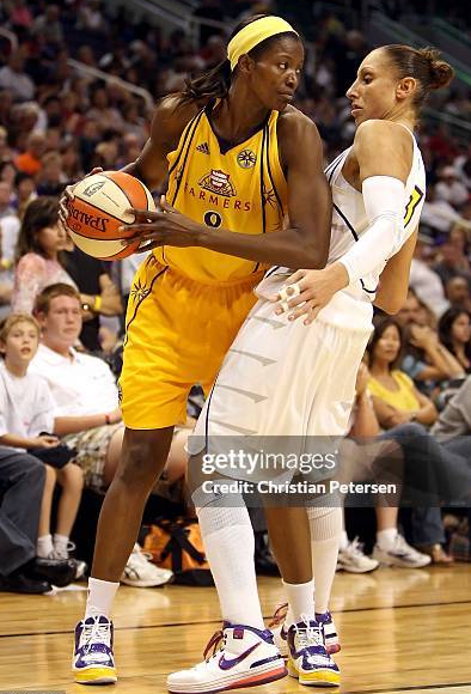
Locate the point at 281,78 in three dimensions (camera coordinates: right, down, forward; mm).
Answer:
(130, -755, 7169)

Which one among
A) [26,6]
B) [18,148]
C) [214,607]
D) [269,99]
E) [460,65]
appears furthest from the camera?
[460,65]

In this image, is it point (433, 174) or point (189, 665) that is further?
point (433, 174)

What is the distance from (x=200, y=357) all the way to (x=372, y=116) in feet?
2.93

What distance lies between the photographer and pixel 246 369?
7.19m

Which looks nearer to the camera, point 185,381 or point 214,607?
point 185,381

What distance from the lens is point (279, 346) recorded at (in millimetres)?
7183

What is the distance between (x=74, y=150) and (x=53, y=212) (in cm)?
953

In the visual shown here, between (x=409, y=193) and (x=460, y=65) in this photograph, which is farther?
(x=460, y=65)

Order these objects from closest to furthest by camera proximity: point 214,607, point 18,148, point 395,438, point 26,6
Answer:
point 214,607 < point 395,438 < point 18,148 < point 26,6

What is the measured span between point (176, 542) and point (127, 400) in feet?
15.8

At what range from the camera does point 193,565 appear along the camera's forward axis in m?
12.1

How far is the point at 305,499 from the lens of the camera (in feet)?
26.1

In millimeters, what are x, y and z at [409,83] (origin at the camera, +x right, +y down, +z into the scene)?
(521, -789, 7625)

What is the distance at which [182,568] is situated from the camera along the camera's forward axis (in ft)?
39.8

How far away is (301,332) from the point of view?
7.23 metres

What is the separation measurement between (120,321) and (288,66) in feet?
26.1

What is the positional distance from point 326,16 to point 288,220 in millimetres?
33559

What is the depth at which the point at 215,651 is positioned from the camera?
7.51 m

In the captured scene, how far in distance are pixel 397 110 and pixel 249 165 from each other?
57 centimetres

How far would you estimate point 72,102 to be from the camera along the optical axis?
2585cm

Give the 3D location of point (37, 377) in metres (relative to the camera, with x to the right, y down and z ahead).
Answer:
(-0.94, 0.15, 12.13)

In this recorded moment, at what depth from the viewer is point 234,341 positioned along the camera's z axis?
7.39 m
